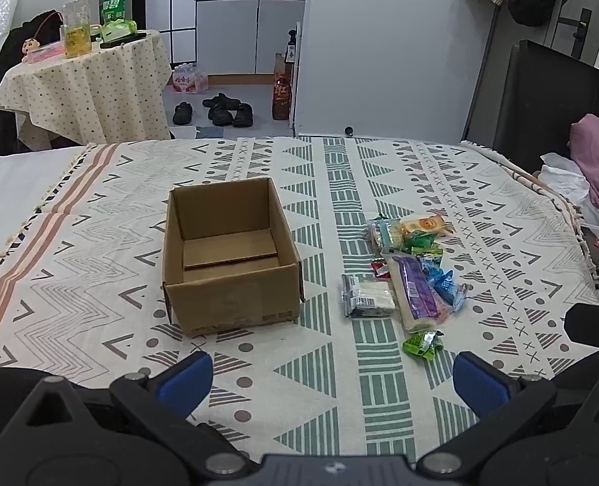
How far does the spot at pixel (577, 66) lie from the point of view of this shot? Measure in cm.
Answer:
I'd say 76.8 centimetres.
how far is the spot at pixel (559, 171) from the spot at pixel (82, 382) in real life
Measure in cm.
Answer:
About 108.4 centimetres apart.
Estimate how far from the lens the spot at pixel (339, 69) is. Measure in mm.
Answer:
I'd estimate 1705 millimetres.
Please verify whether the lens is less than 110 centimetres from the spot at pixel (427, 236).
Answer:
yes
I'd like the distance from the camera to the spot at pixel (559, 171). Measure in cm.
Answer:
The spot at pixel (559, 171) sits about 77.6 centimetres away.
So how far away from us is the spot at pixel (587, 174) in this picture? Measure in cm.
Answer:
That's 76.5 centimetres.
